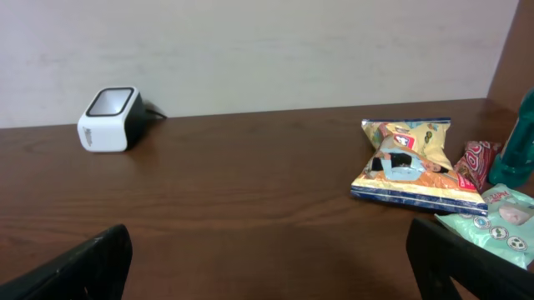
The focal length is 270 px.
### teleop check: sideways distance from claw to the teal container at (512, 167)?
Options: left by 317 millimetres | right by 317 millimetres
right by 317 millimetres

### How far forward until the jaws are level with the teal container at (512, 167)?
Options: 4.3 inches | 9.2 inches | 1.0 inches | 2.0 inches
9.2 inches

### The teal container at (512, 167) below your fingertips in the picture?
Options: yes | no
no

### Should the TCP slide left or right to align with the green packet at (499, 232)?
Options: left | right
right

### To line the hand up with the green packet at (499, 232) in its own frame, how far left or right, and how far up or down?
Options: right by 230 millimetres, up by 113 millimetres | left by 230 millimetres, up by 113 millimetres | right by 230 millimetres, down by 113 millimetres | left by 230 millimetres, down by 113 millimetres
right by 230 millimetres, down by 113 millimetres

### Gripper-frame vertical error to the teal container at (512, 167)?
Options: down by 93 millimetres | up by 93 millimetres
down by 93 millimetres

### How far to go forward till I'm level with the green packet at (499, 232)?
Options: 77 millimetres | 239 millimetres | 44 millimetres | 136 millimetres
136 millimetres

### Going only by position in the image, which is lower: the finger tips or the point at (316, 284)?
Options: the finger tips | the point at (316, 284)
the point at (316, 284)

